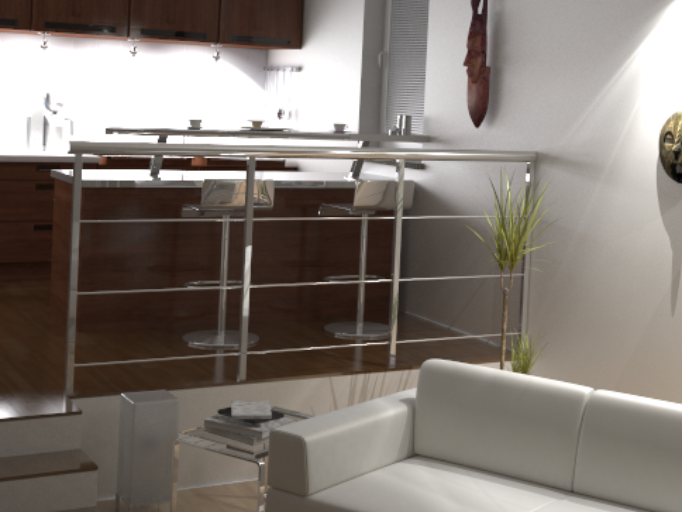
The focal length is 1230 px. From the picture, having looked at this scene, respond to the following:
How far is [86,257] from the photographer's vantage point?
21.6 feet

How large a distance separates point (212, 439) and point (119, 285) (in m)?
1.95

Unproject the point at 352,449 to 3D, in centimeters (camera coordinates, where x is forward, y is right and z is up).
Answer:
(452, 5, -68)

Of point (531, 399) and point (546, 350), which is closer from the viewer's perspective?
point (531, 399)

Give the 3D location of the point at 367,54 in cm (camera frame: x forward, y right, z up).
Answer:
(793, 17, 130)

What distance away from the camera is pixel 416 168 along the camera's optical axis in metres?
7.23

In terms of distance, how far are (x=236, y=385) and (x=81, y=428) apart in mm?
782

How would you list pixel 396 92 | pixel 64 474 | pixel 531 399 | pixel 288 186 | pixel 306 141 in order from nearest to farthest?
1. pixel 531 399
2. pixel 64 474
3. pixel 288 186
4. pixel 396 92
5. pixel 306 141

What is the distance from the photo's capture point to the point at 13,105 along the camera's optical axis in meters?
8.58

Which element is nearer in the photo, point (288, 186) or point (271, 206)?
point (271, 206)

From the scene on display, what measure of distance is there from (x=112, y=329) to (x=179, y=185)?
82cm

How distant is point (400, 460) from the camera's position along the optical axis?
4.76 meters

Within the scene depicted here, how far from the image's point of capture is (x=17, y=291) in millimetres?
7784

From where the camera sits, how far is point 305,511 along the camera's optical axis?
434 centimetres

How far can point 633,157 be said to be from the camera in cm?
550

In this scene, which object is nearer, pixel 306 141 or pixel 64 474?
pixel 64 474

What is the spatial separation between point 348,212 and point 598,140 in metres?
1.72

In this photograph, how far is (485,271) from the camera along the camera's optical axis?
262 inches

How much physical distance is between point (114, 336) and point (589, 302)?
2.43m

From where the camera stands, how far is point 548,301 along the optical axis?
20.1ft

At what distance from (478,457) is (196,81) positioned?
5.18m

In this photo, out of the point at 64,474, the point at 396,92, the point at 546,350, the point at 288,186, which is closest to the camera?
the point at 64,474

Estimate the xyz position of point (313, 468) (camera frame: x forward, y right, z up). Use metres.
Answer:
(4.36, -0.09, -0.72)
